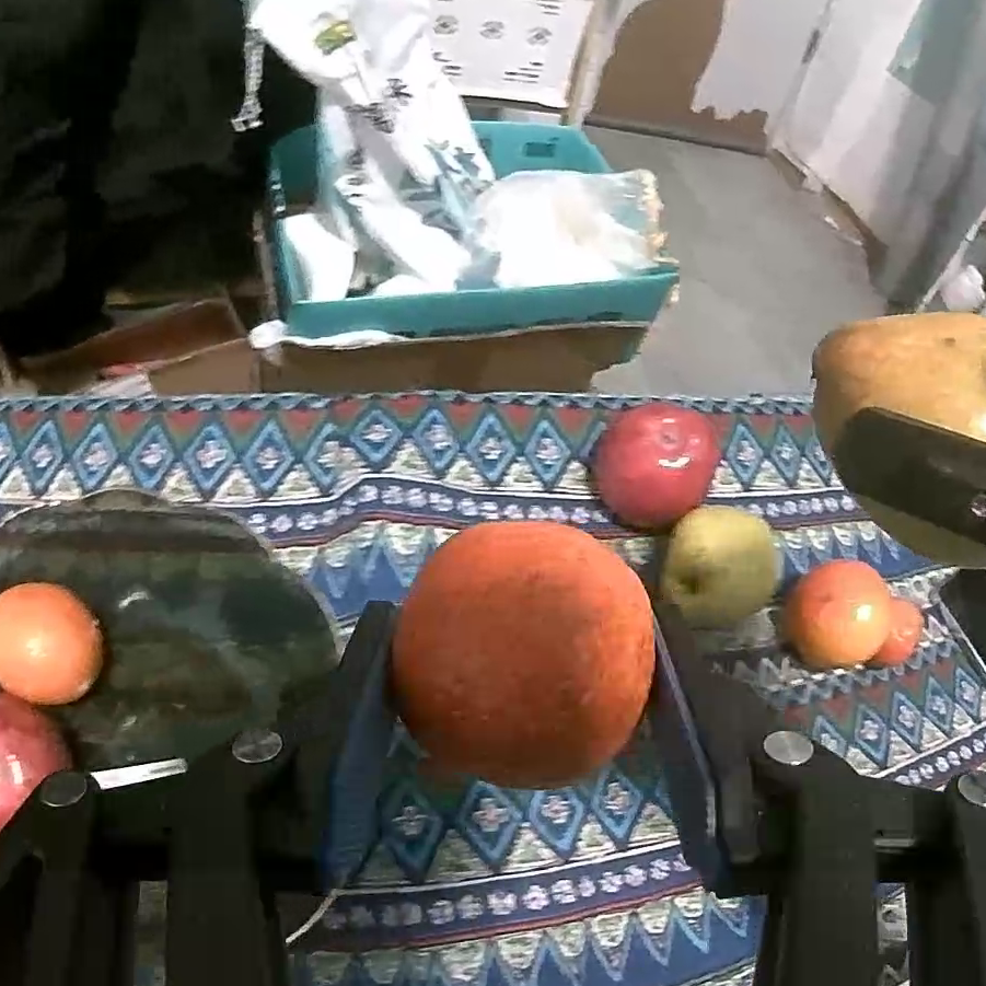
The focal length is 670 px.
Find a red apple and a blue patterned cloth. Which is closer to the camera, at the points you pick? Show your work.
Red apple: at (659, 454), depth ≈ 36.4 cm
Blue patterned cloth: at (524, 959), depth ≈ 22.5 cm
Depths: 22.5 < 36.4
Answer: blue patterned cloth
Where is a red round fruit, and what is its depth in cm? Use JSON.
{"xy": [902, 613], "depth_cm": 36.4}
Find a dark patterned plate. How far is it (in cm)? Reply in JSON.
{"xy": [215, 637], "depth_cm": 30.0}
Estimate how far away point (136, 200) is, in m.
0.53
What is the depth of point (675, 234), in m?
1.36
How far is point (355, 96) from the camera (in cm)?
45.6
